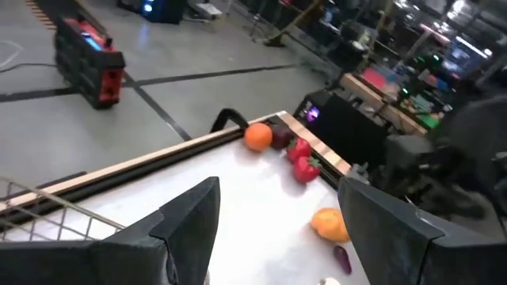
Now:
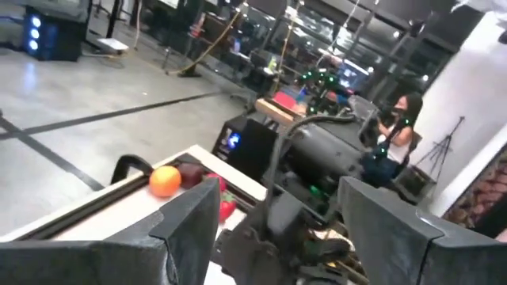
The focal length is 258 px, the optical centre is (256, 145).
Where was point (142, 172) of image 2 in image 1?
[238, 126]
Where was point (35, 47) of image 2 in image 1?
[149, 9]
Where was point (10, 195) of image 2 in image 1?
[126, 132]
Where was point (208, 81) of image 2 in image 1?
[292, 52]
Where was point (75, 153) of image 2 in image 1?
[172, 106]
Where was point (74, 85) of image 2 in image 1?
[175, 46]
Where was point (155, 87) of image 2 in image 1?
[242, 54]
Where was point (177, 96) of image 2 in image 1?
[260, 64]
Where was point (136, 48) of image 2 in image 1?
[228, 14]
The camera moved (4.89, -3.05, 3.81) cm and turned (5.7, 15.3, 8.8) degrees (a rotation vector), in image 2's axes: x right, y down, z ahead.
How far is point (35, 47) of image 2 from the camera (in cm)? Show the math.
Match in image 1: (149, 9)
Lens distortion: small
With the camera's turn undone = (149, 9) rotated by (-5.7, -15.3, -8.8) degrees = (42, 45)
Shift in x = 42 - 35 = 7 px, too small to triangulate
Depth by eye ≈ 264.5 cm
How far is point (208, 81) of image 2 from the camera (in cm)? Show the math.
Match in image 1: (292, 52)
Lens distortion: small
With the camera's turn undone = (292, 52) rotated by (-5.7, -15.3, -8.8) degrees = (210, 81)
Shift in x = 210 - 208 = 2 px, too small to triangulate
Depth by eye ≈ 507.1 cm
